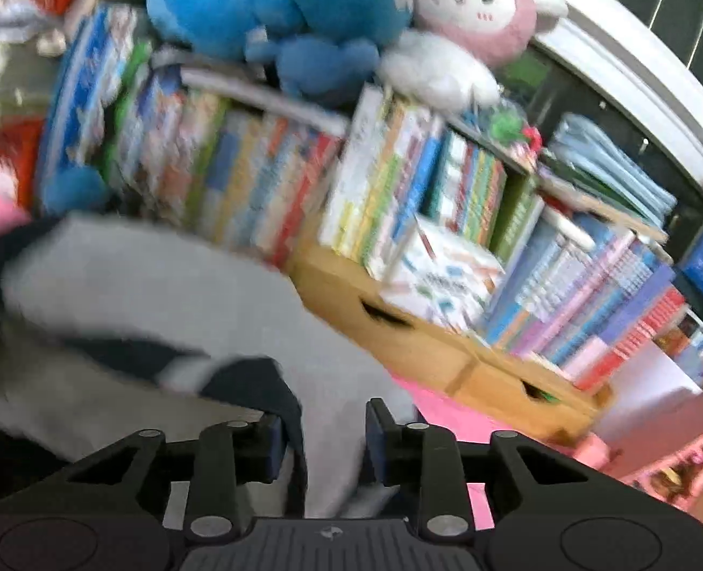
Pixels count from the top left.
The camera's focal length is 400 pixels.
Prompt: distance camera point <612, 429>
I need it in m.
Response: 0.444

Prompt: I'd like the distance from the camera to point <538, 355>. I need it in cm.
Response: 49.4

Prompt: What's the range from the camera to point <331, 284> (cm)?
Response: 44.1

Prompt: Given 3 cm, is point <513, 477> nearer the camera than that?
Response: no

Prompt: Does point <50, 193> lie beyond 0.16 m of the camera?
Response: yes

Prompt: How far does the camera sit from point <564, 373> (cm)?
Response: 50.5

